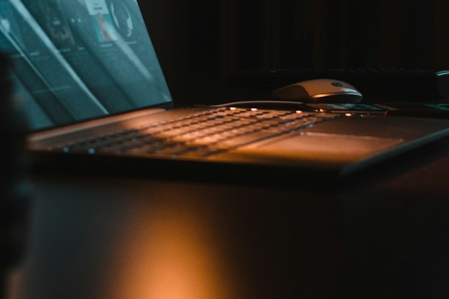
Roughly how far is the spot at (417, 50) from the laptop keyboard at pixel (199, 134) in the actual scene?
(a) 44 centimeters
(b) 195 centimeters
(c) 409 centimeters
(d) 93 centimeters
Answer: (d) 93 centimeters
Which of the computer mouse at pixel (318, 90) and the laptop keyboard is at the front, depth-wise?
(a) the computer mouse
(b) the laptop keyboard
Answer: (b) the laptop keyboard
How far into the scene is the spot at (0, 196), counting from the camera?
(a) 78 centimeters
(b) 17 centimeters
(c) 37 centimeters
Answer: (a) 78 centimeters
Compare the depth of the spot at (417, 50) and the spot at (198, 174); which is closer to the camera?
(a) the spot at (417, 50)
(b) the spot at (198, 174)
Answer: (b) the spot at (198, 174)
please estimate depth for the spot at (96, 167)
(a) 262 centimeters
(b) 66 centimeters
(c) 165 centimeters
(d) 104 centimeters
Answer: (d) 104 centimeters
